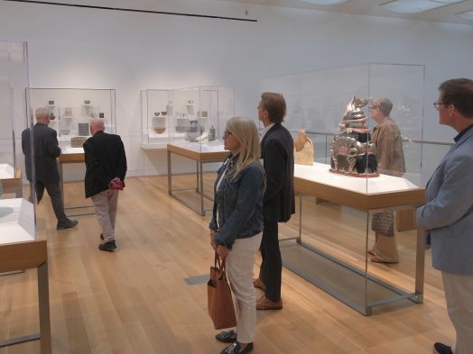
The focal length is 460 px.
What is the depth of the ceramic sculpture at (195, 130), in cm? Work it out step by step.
Edge pixels: (194, 119), (194, 142)
Real span ~ 32.9 cm
Span in the image = 142 - 119 = 23 px
Depth = focal length * real span / span in the image = 460 * 32.9 / 23 = 658.0 cm
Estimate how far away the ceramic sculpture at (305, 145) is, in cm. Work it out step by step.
Edge pixels: (303, 130), (303, 165)
Real span ~ 34.5 cm
Span in the image = 165 - 130 = 35 px
Depth = focal length * real span / span in the image = 460 * 34.5 / 35 = 453.4 cm
